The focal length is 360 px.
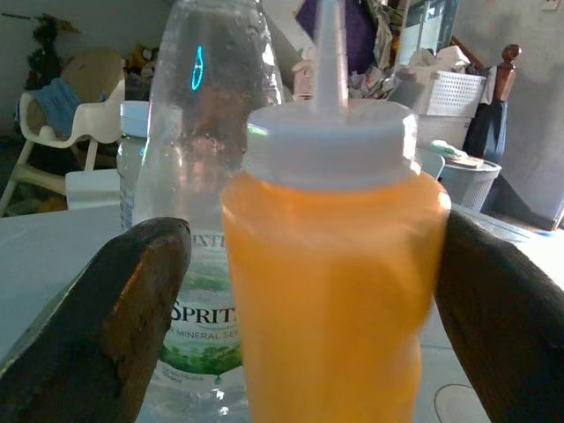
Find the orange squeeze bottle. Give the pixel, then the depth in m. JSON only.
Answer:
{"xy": [331, 291], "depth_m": 0.067}

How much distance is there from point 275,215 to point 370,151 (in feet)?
0.071

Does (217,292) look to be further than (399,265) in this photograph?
Yes

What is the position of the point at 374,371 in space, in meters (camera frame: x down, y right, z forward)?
(0.036, 0.021, 0.078)

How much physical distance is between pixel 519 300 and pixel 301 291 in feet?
0.125

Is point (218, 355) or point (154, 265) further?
point (218, 355)

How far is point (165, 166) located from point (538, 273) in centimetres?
11.3

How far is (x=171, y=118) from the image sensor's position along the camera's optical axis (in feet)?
0.417

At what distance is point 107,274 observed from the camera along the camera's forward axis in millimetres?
62

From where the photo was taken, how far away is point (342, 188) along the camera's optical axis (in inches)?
2.68

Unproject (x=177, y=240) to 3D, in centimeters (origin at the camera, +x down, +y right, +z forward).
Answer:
(0.8, -2.5, 8.6)

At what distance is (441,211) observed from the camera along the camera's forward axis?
2.95 inches

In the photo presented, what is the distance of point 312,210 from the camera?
0.222 feet

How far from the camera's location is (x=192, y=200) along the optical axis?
128 millimetres

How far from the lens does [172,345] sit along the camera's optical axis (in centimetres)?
14.3

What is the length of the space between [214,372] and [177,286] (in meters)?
0.074

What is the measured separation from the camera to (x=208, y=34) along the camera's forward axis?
12.1cm
